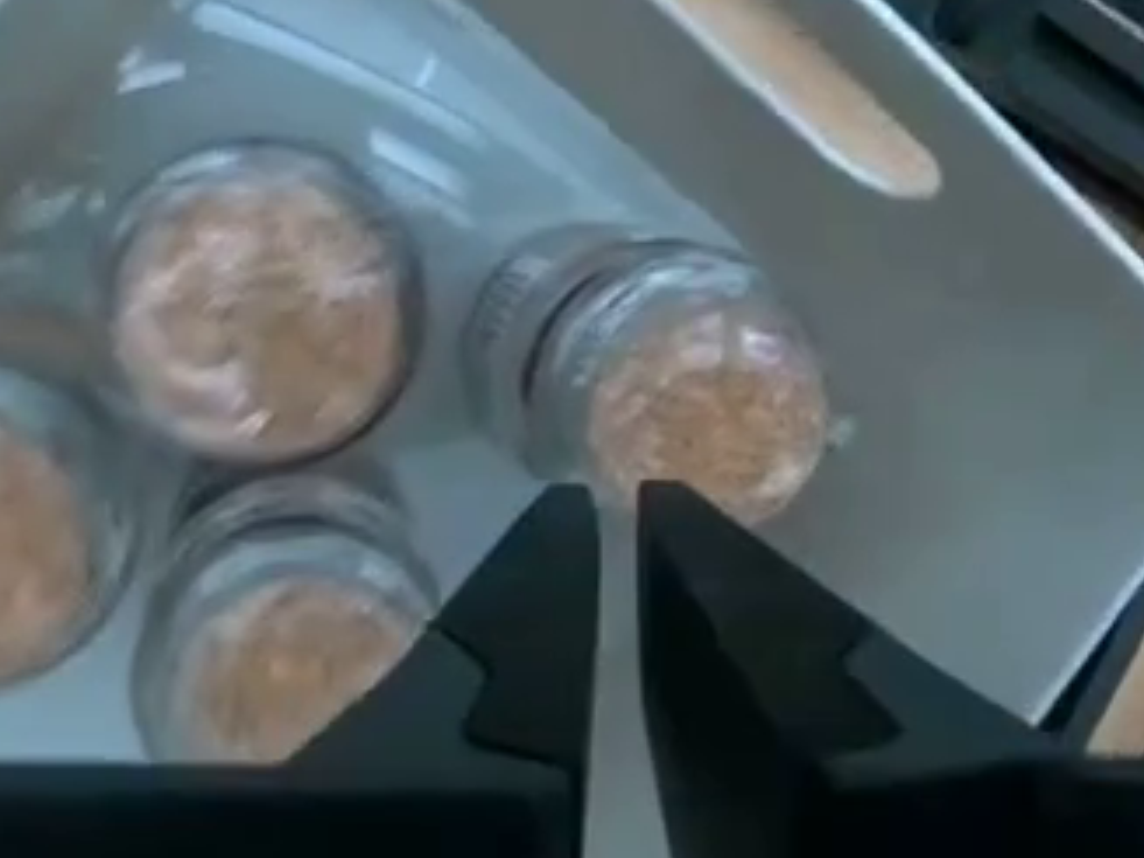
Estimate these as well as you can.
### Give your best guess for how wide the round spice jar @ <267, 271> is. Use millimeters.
33

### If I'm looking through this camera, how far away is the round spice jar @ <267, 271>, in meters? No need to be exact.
0.12

